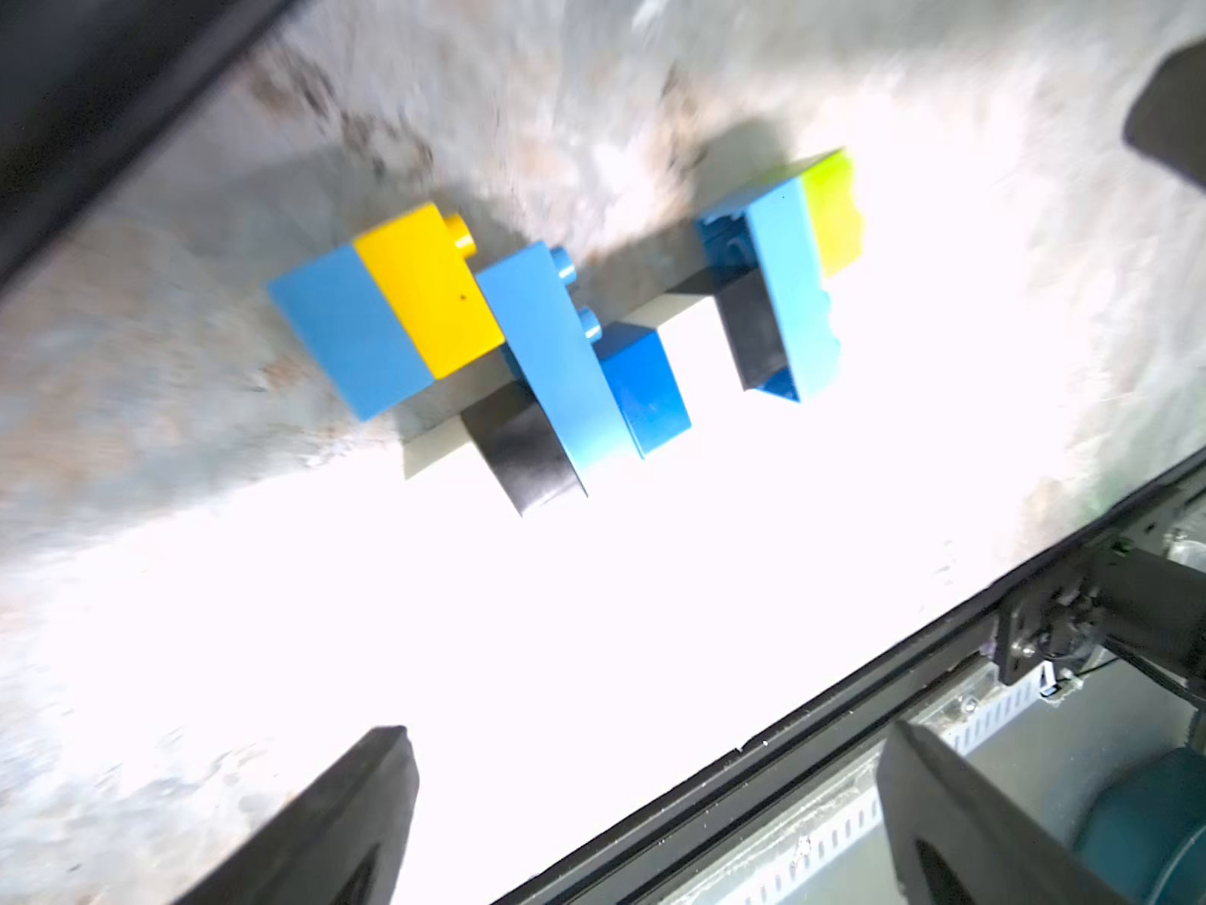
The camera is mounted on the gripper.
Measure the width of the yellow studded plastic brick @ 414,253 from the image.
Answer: 2.0 cm
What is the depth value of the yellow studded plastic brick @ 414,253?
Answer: 11.5 cm
